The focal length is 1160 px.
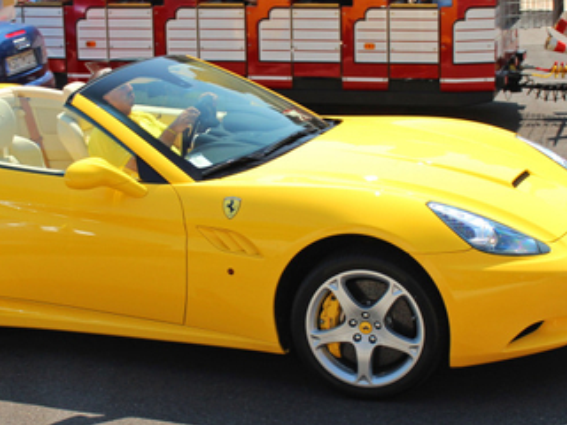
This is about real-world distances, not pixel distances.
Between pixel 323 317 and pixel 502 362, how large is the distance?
3.33 ft

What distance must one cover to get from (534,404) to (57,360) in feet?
7.36

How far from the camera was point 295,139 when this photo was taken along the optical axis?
19.0 ft

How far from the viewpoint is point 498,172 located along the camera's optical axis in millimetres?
5437

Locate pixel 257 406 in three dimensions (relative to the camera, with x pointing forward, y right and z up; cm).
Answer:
(513, -11, -85)

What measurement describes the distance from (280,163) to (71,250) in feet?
3.42

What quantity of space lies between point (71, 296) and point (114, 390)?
475 mm

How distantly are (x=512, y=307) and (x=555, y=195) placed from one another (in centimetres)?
79

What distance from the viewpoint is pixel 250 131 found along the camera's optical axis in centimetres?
575

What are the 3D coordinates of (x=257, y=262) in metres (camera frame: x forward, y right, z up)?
(5.04, -0.11, -0.22)

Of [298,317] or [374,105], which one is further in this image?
[374,105]

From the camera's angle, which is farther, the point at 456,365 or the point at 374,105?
the point at 374,105

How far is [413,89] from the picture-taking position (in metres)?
10.3

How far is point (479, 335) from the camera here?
4.88 m

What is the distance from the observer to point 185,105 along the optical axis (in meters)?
5.71

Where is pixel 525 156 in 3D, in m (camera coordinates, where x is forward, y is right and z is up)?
(5.86, 1.19, 0.28)

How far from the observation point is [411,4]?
10.1 meters

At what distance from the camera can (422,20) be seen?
33.2ft

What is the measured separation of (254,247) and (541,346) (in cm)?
125

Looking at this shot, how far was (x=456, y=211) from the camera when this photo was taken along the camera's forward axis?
4.95 meters
